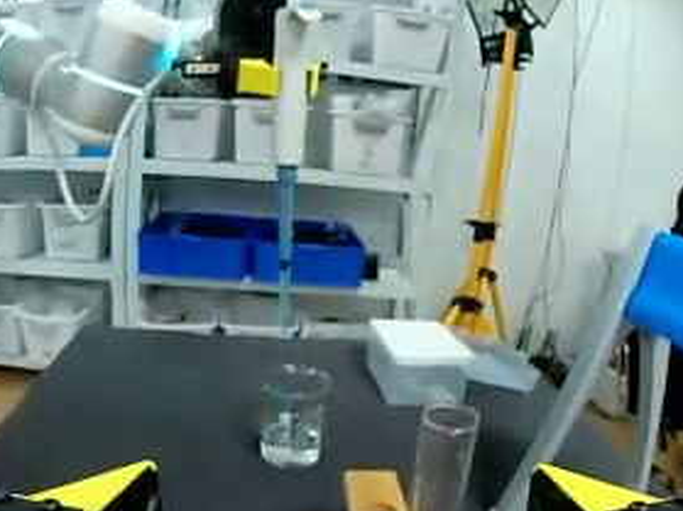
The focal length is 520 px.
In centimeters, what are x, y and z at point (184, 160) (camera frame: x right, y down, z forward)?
(-58.6, -36.3, 186.1)

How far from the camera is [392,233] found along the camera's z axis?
253.4 centimetres

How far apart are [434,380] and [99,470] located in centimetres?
39.1

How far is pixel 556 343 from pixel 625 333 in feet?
8.80

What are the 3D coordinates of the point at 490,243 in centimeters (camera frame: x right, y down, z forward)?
(59.3, -5.4, 200.2)

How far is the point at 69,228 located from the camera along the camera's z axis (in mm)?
1860

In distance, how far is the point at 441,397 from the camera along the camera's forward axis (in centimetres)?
61.2

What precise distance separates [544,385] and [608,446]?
16.9cm

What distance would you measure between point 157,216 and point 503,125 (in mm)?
1524

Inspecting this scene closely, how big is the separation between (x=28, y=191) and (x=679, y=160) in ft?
11.92

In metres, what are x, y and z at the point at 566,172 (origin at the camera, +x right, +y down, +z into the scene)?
(1.209, -0.464, 2.585)

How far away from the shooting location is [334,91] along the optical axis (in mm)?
2193

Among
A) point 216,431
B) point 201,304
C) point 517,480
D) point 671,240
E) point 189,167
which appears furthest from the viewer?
point 201,304

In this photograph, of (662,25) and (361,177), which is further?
(662,25)

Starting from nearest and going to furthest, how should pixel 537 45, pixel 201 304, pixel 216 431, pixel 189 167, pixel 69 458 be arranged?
1. pixel 69 458
2. pixel 216 431
3. pixel 189 167
4. pixel 201 304
5. pixel 537 45

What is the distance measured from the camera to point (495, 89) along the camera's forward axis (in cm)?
240.9

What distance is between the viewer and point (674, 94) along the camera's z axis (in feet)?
8.46

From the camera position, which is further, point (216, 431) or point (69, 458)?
point (216, 431)

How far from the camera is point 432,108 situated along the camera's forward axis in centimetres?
220.2

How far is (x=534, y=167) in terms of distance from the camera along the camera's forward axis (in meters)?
2.55

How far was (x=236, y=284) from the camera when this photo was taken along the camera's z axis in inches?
74.85

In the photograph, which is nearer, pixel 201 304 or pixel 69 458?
pixel 69 458

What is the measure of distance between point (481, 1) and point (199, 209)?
1.59m
